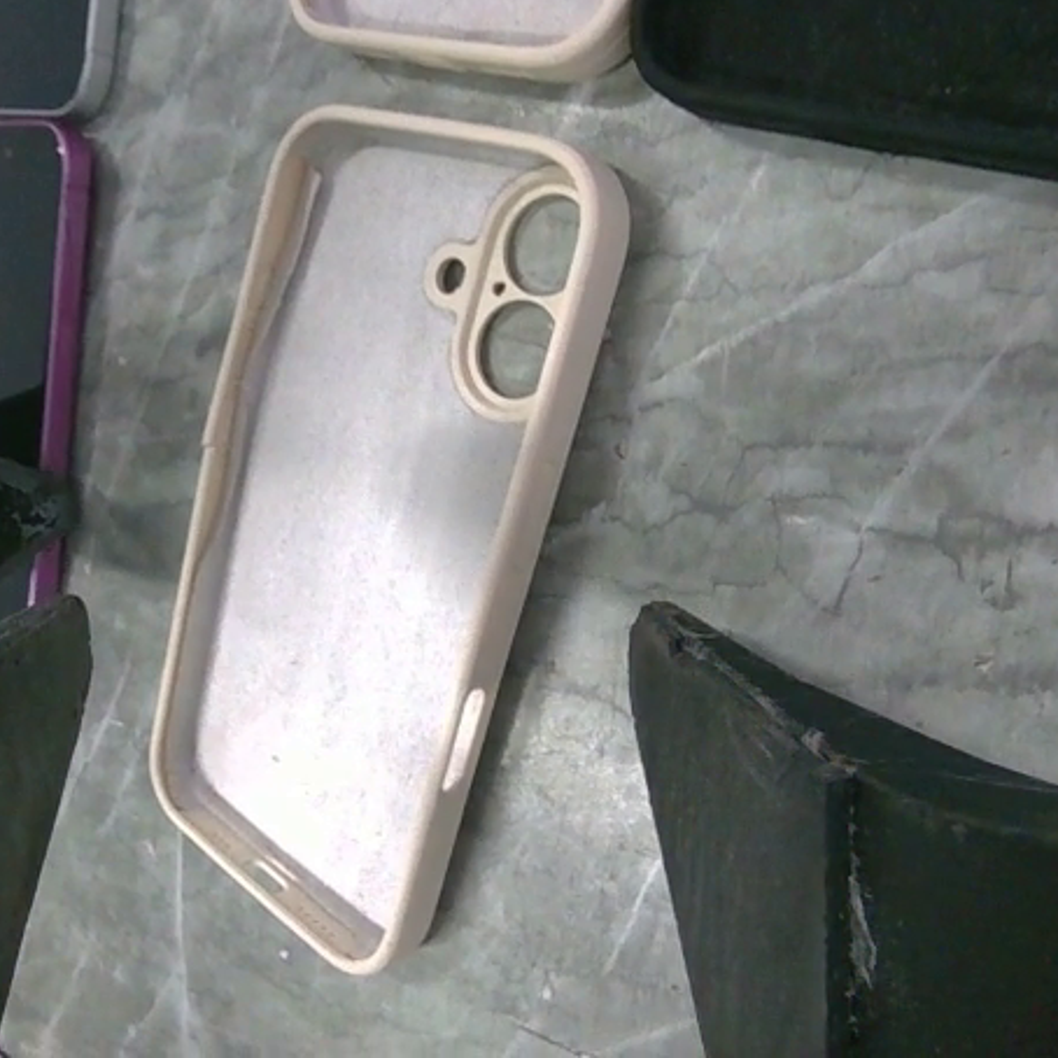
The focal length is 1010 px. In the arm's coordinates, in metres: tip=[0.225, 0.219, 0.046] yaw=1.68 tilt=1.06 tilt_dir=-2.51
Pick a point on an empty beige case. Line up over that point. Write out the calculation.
Empty beige case: at (383, 523)
Where the gripper would land: (473, 604)
Error right in the picture ~ -0.025 m
Error up in the picture ~ 0.013 m
Picture right, in the arm's axes = (cos(yaw), sin(yaw)) = (cos(1.68), sin(1.68)) = (-0.109, 0.994)
Picture up, in the arm's axes = (-sin(yaw), cos(yaw)) = (-0.994, -0.109)
Move = error right * picture right + error up * picture up = -0.025 * (-0.109, 0.994) + 0.013 * (-0.994, -0.109) = (-0.010, -0.026) m
New position = tip + move = (0.225, 0.219) + (-0.010, -0.026) = (0.215, 0.193) m
Distance to move = sqrt((-0.010)**2 + (-0.026)**2) = 0.028 m
Already lined up (within 0.02 m)? 0.028 >= 0.02, so no
